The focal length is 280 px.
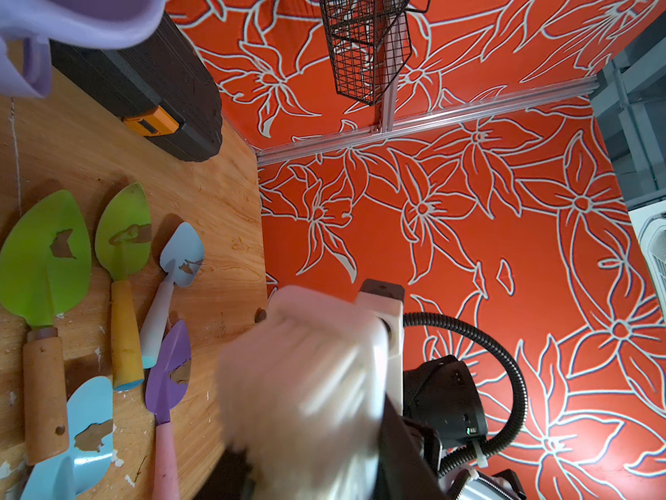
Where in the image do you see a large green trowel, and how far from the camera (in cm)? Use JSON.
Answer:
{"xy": [42, 263], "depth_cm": 22.3}

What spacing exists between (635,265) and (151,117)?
101.9cm

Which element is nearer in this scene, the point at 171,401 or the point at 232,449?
the point at 232,449

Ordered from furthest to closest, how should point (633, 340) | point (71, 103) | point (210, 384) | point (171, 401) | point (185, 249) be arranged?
point (633, 340)
point (210, 384)
point (185, 249)
point (171, 401)
point (71, 103)

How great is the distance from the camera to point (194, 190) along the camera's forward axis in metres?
0.466

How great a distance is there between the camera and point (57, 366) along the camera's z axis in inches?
8.20

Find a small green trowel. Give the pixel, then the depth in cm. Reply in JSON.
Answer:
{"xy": [124, 233], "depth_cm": 30.7}

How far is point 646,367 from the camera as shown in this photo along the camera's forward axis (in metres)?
0.679

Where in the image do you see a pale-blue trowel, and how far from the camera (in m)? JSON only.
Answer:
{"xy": [182, 255], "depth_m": 0.399}

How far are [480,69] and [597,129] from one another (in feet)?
1.169

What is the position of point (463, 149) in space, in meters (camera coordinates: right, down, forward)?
(0.359, -0.261, 0.793)

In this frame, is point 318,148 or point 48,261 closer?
point 48,261

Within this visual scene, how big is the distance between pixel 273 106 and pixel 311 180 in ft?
0.778

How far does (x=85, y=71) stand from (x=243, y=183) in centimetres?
42.2

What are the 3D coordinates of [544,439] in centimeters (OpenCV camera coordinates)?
(48.9, 41.1, 69.3)

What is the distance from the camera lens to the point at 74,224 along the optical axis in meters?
0.246

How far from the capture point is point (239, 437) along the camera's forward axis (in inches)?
2.61

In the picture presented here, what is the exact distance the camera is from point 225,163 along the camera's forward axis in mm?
596

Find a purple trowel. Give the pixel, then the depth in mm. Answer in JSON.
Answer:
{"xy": [167, 368], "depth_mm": 347}

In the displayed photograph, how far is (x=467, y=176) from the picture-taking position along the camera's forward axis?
30.82 inches

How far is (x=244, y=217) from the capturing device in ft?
2.163
